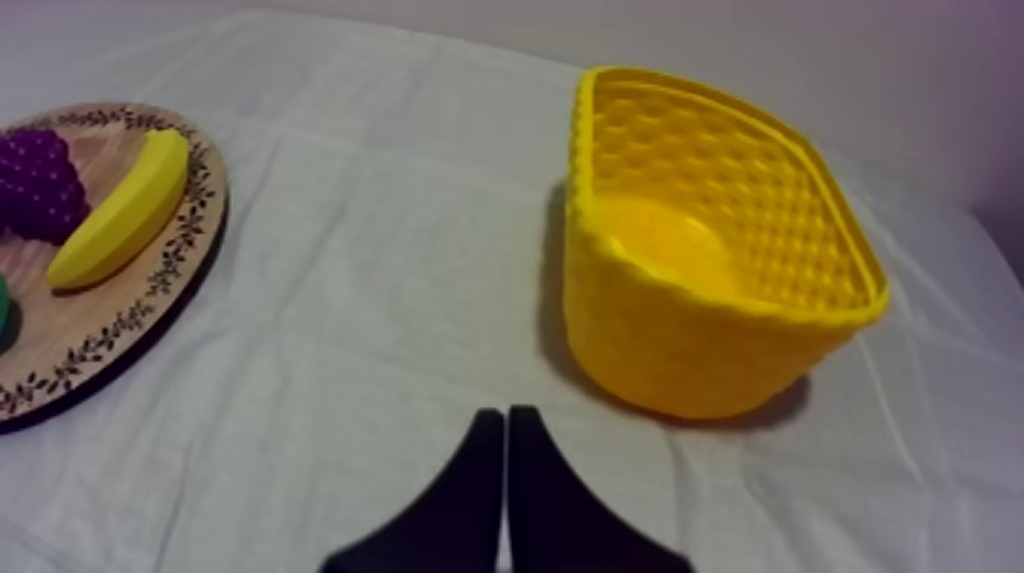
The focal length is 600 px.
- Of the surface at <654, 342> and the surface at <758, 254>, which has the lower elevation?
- The surface at <758, 254>.
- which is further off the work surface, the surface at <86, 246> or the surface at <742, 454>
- The surface at <86, 246>.
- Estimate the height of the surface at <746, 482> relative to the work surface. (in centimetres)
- Approx. 0.0 cm.
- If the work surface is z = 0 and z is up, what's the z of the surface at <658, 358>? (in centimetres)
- Approx. 5.1 cm.
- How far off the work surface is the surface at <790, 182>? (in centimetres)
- Approx. 7.4 cm.
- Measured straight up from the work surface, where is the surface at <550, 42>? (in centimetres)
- Approx. 1.8 cm.
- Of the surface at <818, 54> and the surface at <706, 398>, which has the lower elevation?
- The surface at <706, 398>.
